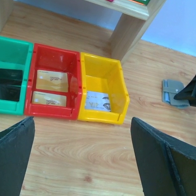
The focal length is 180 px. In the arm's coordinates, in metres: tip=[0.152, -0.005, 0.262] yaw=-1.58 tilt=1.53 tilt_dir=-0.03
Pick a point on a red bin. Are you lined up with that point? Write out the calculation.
Red bin: pixel (30, 101)
Going straight down, the gripper lands at: (45, 182)
Error right in the image ≈ -0.058 m
Error up in the image ≈ 0.146 m
Image right, in the arm's axes = (cos(yaw), sin(yaw)) = (cos(-1.58), sin(-1.58)) = (-0.009, -1.000)
Image up, in the arm's axes = (-sin(yaw), cos(yaw)) = (1.000, -0.009)
Move = error right · image right + error up · image up = -0.058 · (-0.009, -1.000) + 0.146 · (1.000, -0.009) = (0.147, 0.057) m
Goal = tip + move = (0.152, -0.005) + (0.147, 0.057) = (0.299, 0.052) m
Length of the move = √(0.147² + 0.057²) = 0.158 m
Lined up (within 0.02 m)? 0.158 ≥ 0.02, so no
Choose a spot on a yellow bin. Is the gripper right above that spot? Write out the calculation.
Yellow bin: pixel (124, 97)
Going straight down, the gripper lands at: (45, 182)
Error right in the image ≈ 0.161 m
Error up in the image ≈ 0.189 m
Image right, in the arm's axes = (cos(yaw), sin(yaw)) = (cos(-1.58), sin(-1.58)) = (-0.009, -1.000)
Image up, in the arm's axes = (-sin(yaw), cos(yaw)) = (1.000, -0.009)
Move = error right · image right + error up · image up = 0.161 · (-0.009, -1.000) + 0.189 · (1.000, -0.009) = (0.188, -0.163) m
Goal = tip + move = (0.152, -0.005) + (0.188, -0.163) = (0.340, -0.168) m
Length of the move = √(0.188² + (-0.163)²) = 0.249 m
Lined up (within 0.02 m)? 0.249 ≥ 0.02, so no
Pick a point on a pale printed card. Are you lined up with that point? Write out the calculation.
Pale printed card: pixel (97, 101)
Going straight down, the gripper lands at: (45, 182)
Error right in the image ≈ 0.115 m
Error up in the image ≈ 0.212 m
Image right, in the arm's axes = (cos(yaw), sin(yaw)) = (cos(-1.58), sin(-1.58)) = (-0.009, -1.000)
Image up, in the arm's axes = (-sin(yaw), cos(yaw)) = (1.000, -0.009)
Move = error right · image right + error up · image up = 0.115 · (-0.009, -1.000) + 0.212 · (1.000, -0.009) = (0.211, -0.117) m
Goal = tip + move = (0.152, -0.005) + (0.211, -0.117) = (0.363, -0.122) m
Length of the move = √(0.211² + (-0.117)²) = 0.241 m
Lined up (within 0.02 m)? 0.241 ≥ 0.02, so no
